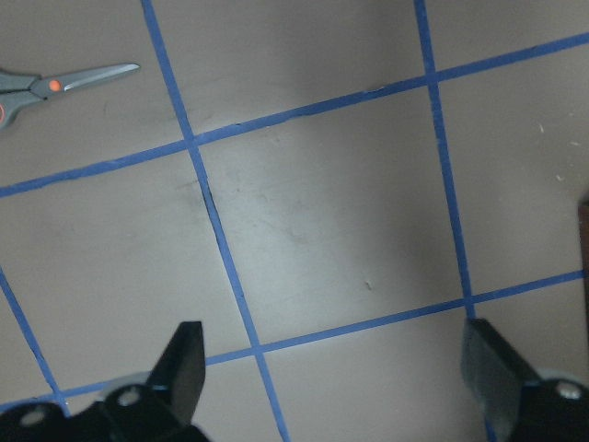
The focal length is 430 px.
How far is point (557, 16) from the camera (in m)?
0.359
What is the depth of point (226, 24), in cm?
35.3
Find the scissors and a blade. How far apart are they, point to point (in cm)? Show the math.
Scissors: at (21, 91), depth ≈ 35.3 cm
Blade: at (48, 87), depth ≈ 35.5 cm
Offset in the image plane ≈ 2.2 cm
Depth offset = 35.5 - 35.3 = 0.2 cm
Total distance = sqrt(offset in the image plane^2 + depth offset^2) = sqrt(2.2^2 + 0.2^2) = 2.2 cm
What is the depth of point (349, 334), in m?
0.430
